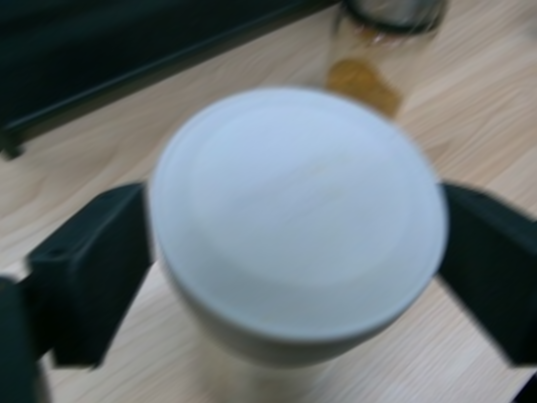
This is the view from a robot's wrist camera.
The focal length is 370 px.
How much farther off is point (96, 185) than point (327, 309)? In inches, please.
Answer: 6.1 inches
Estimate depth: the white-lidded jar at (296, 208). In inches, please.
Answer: 3.3 inches
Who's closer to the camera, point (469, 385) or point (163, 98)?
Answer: point (469, 385)
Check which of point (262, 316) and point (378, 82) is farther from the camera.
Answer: point (378, 82)
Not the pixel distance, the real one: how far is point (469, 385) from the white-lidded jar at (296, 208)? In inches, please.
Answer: 6.3 inches
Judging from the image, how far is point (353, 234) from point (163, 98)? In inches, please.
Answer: 9.2 inches
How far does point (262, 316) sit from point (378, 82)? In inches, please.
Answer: 7.6 inches
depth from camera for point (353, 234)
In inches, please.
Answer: 3.2 inches
